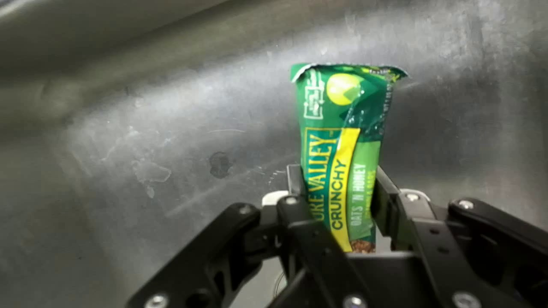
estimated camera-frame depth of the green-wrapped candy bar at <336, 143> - 14 cm.
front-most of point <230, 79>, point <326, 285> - Point <326, 285>.
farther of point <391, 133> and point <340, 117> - Point <391, 133>.
